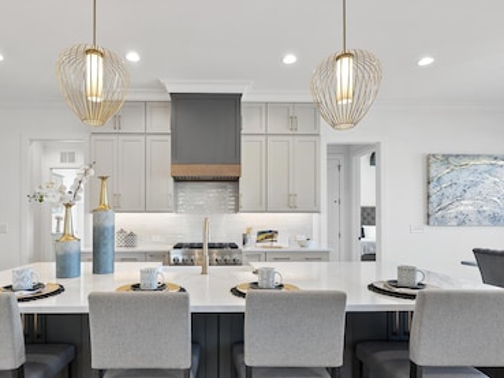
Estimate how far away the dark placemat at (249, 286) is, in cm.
179.2
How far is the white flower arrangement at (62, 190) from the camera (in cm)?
212.3
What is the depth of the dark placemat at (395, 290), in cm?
172.1
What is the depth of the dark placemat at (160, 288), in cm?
179.1
